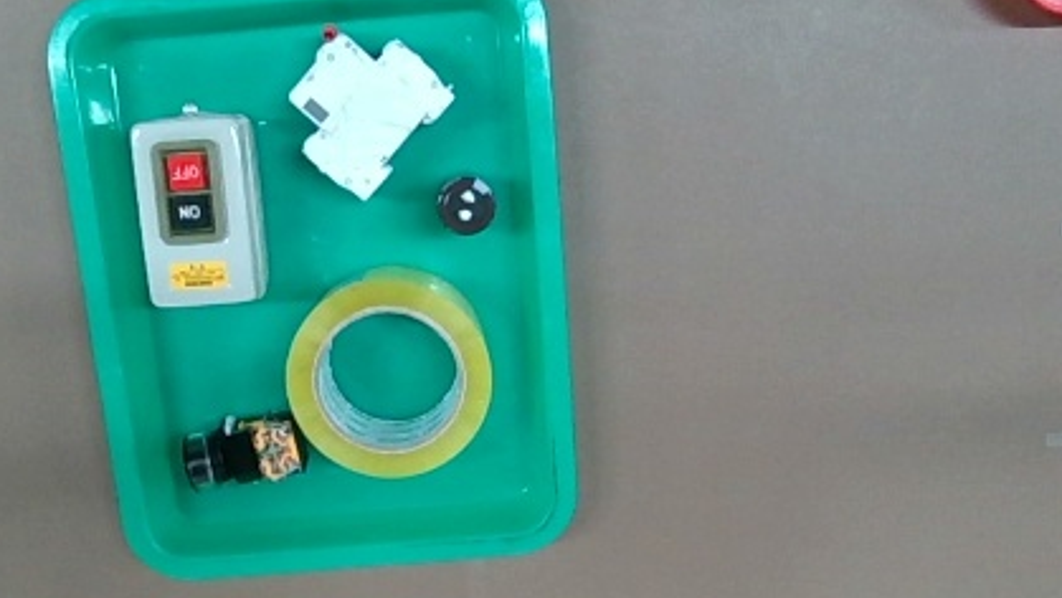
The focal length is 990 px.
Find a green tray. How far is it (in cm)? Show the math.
Pixel: (221, 44)
Edge pixels: (87, 289), (562, 250)
Size in pixels = sqrt((562 - 87)^2 + (289 - 250)^2) = 477 px
Real size ≈ 26.0 cm
Depth = focal length * real size / size in pixels = 990 * 26.0 / 477 = 54.0 cm
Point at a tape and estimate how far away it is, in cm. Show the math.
Pixel: (373, 447)
Edge pixels: (344, 285), (435, 466)
Size in pixels = sqrt((435 - 344)^2 + (466 - 285)^2) = 203 px
Real size ≈ 11.1 cm
Depth = focal length * real size / size in pixels = 990 * 11.1 / 203 = 54.1 cm
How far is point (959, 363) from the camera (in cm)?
57.8
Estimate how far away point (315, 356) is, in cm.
52.5
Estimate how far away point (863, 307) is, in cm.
57.1
